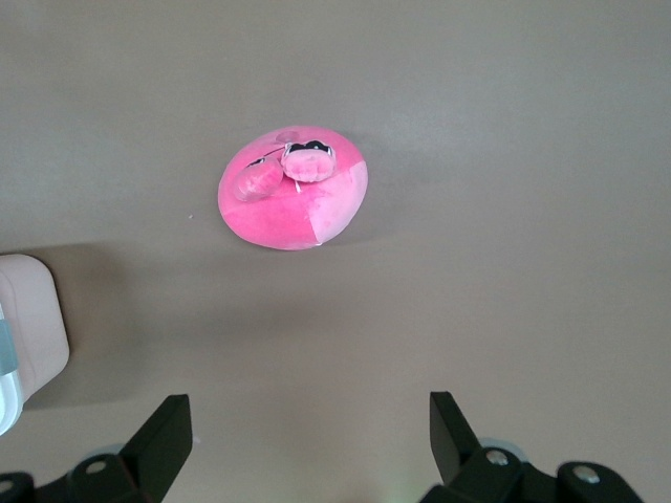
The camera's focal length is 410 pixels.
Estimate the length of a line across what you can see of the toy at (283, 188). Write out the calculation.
Actual size ~ 17.9 cm
Opposite edges: (219, 188), (366, 188)
Size in the image = 366 - 219 = 147 px
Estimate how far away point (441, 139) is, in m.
0.571
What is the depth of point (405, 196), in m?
0.585
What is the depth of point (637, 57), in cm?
54.9
